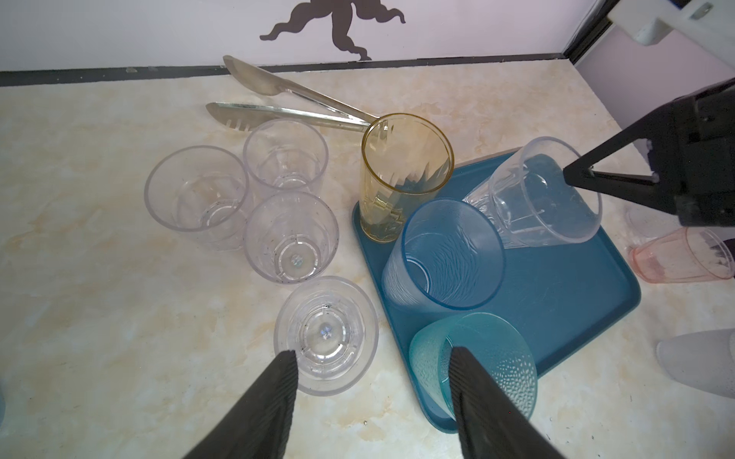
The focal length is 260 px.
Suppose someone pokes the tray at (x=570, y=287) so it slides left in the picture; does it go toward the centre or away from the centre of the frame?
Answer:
Toward the centre.
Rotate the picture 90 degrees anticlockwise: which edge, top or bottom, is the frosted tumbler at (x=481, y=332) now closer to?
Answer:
Top.
